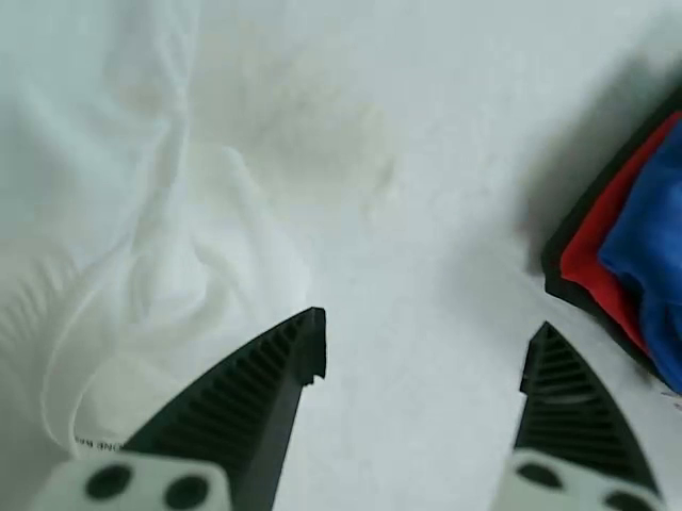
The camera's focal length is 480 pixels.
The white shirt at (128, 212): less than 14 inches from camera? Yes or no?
Yes
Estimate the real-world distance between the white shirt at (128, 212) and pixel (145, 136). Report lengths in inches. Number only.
1.3
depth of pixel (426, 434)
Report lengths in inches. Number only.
8.5
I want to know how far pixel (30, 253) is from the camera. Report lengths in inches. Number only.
7.6
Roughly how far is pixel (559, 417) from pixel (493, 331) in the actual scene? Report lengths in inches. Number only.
5.3
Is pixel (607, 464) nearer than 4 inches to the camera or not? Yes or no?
Yes
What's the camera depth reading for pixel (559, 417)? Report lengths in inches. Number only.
3.5
